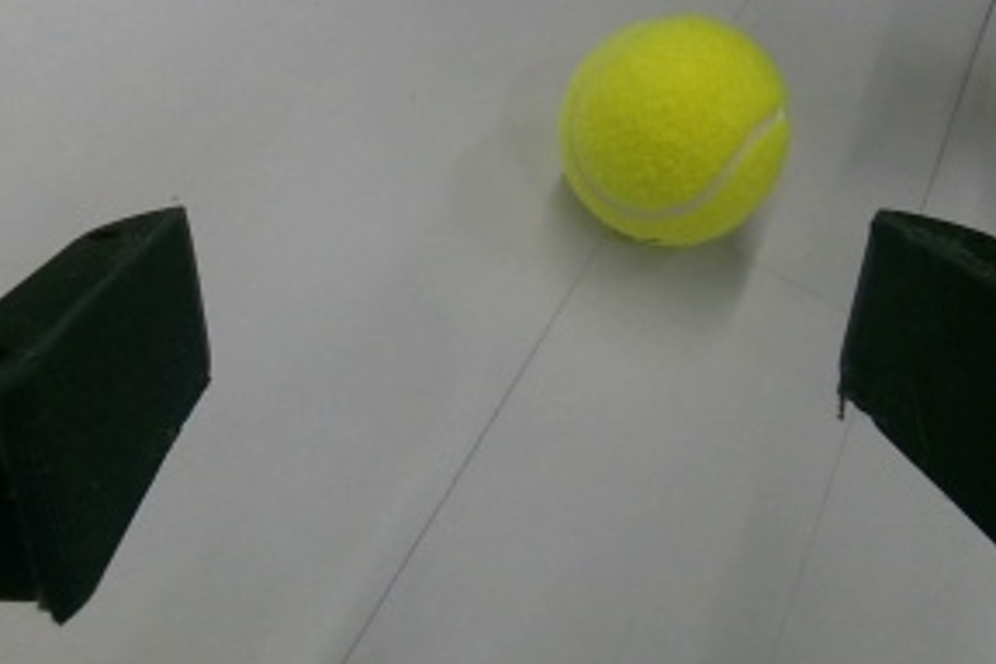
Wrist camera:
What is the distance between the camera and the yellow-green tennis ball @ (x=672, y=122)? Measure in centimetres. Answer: 20
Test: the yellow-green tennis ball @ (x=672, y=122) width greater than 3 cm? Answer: yes
